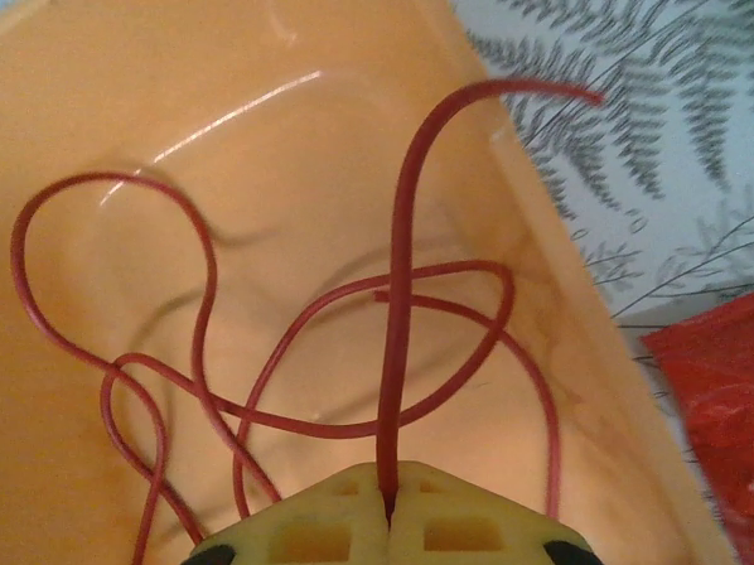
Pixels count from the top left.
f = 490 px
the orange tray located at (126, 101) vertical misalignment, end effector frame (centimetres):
6 up
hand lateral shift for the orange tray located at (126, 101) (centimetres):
8 left
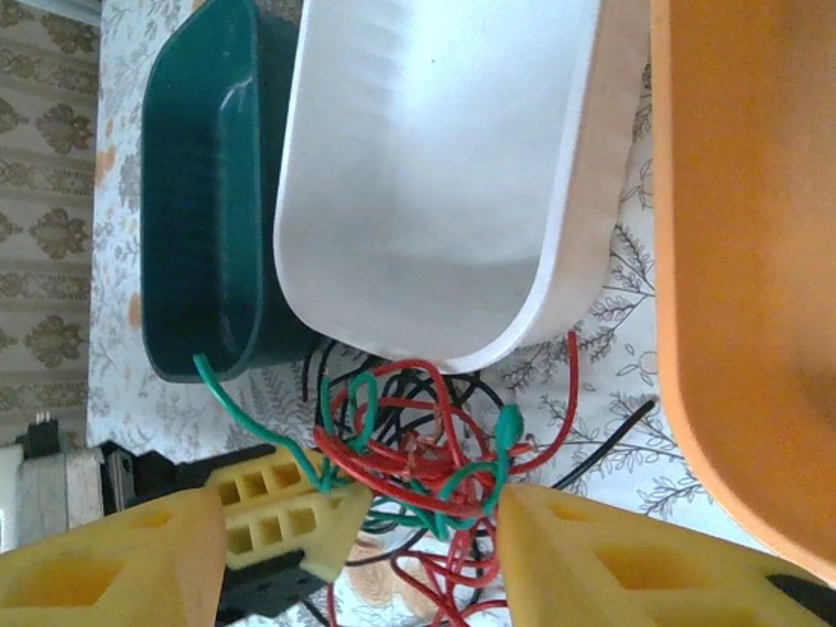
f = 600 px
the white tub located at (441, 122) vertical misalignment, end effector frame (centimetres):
2 up
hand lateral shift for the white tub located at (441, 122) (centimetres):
5 right
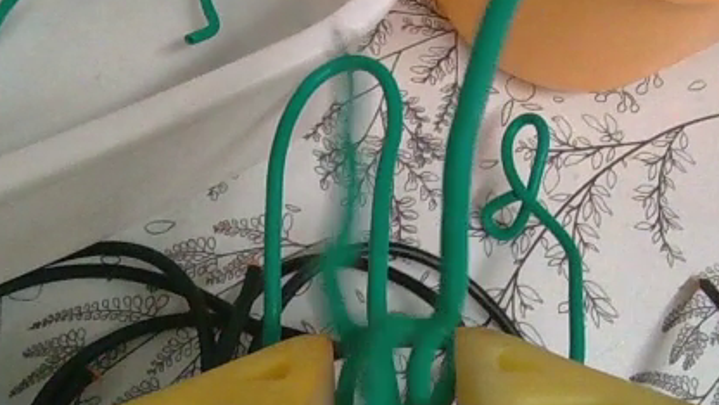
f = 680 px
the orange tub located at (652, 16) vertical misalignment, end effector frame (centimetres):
3 up
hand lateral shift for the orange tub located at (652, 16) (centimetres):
6 right
